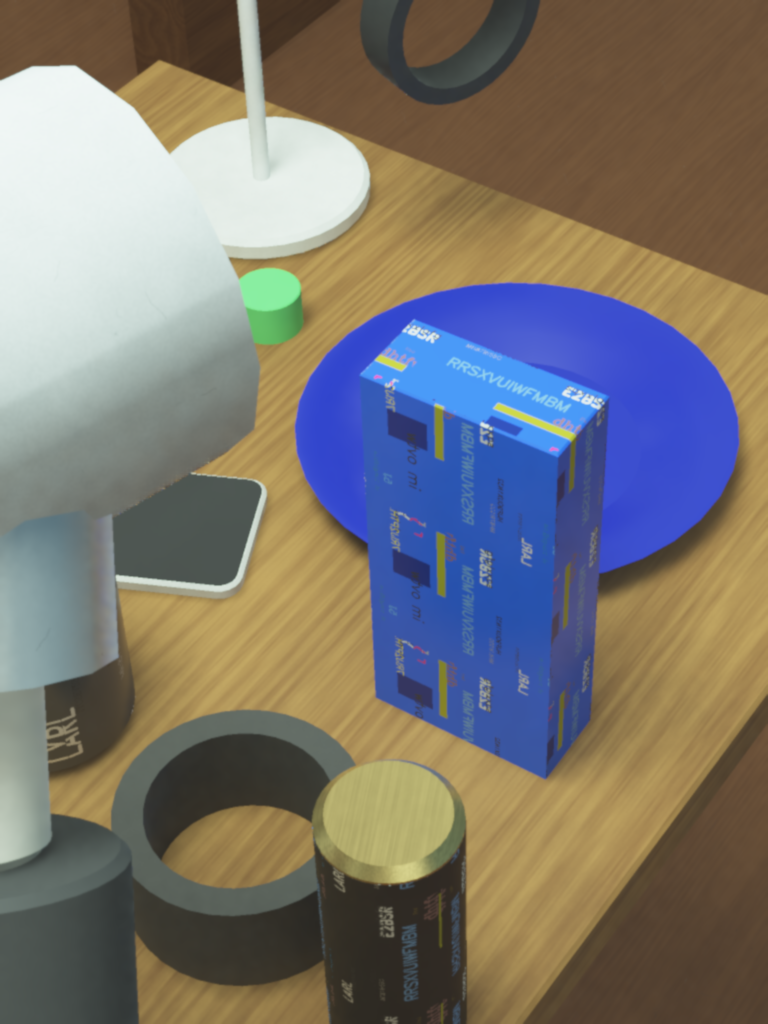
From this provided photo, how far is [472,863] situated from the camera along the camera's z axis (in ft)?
2.90

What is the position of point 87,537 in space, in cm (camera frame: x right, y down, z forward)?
(-6.7, 0.6, 48.8)

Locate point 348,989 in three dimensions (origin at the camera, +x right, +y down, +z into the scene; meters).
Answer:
(-0.013, 0.172, 0.778)

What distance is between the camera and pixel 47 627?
0.48 m

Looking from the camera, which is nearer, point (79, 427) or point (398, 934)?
point (79, 427)

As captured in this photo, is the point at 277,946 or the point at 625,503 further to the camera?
the point at 625,503

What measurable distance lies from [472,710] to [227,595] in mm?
143

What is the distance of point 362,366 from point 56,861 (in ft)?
1.98

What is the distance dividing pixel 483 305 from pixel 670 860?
0.96 metres

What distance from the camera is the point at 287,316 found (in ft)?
3.65

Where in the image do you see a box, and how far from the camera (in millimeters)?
[483,542], 837 millimeters

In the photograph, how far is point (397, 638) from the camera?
0.91m

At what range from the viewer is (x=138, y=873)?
0.83m

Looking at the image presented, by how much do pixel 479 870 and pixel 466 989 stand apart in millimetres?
80

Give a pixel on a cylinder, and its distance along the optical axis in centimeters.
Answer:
(272, 305), 110.7 centimeters

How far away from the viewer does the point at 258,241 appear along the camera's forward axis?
1.16 m

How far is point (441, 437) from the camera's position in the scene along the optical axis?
81.1 cm

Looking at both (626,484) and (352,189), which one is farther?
(352,189)

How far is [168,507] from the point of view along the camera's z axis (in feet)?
3.37
